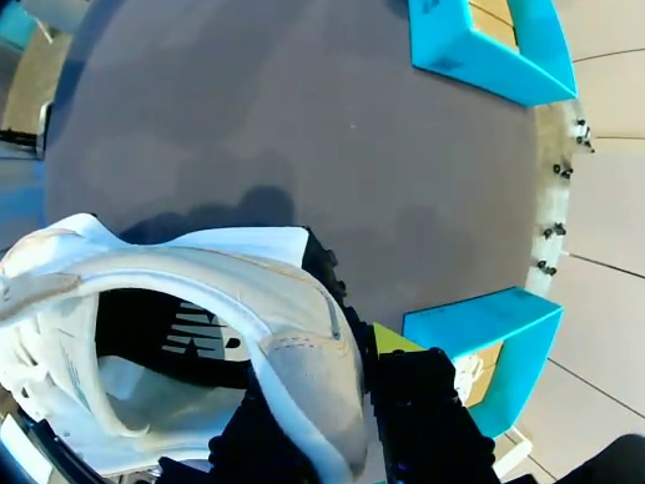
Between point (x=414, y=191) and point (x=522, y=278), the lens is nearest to point (x=414, y=191).
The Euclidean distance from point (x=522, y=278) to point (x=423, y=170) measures 14.7 inches.
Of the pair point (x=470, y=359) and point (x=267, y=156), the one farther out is point (x=470, y=359).
